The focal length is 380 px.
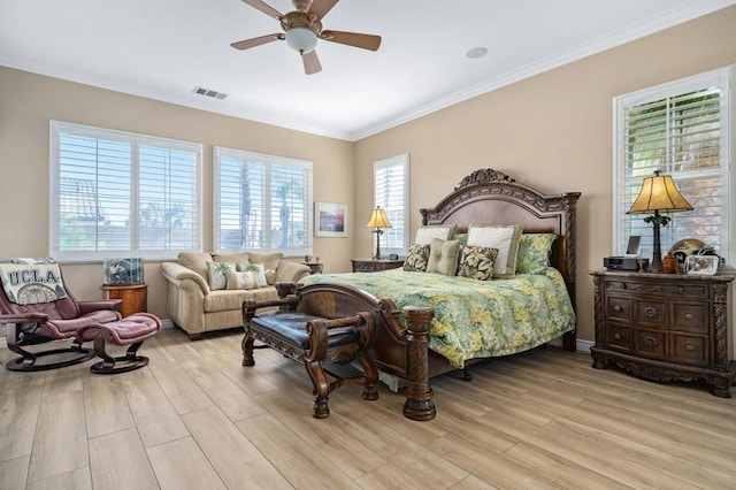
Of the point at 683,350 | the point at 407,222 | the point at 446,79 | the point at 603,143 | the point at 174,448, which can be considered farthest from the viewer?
the point at 407,222

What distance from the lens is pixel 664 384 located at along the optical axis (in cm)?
291

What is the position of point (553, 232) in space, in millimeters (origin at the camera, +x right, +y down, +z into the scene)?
(1908, -124, 3908)

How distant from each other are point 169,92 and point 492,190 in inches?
169

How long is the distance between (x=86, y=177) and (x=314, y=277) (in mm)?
3144

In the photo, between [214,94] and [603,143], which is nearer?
[603,143]

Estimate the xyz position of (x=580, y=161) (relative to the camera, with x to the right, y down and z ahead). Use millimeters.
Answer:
(2158, -848, 3869)

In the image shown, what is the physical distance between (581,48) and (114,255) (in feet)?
18.8

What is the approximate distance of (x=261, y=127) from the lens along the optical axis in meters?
5.89

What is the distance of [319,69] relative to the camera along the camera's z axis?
11.3 ft

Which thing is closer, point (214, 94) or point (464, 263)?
point (464, 263)

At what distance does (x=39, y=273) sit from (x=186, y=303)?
1347mm

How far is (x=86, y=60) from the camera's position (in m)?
4.08

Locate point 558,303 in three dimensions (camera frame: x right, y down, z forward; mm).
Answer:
(1780, 543, 3557)

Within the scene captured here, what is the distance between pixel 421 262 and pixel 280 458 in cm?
283

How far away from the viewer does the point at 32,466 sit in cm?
186

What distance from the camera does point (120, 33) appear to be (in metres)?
3.55

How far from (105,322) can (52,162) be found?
2.20 metres

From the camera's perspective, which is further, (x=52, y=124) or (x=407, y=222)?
(x=407, y=222)

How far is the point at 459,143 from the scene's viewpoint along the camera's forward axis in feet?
16.7

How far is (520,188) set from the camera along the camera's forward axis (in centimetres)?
423

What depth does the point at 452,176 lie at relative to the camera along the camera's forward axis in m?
5.18

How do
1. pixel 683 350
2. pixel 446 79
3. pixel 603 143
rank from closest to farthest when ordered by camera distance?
1. pixel 683 350
2. pixel 603 143
3. pixel 446 79
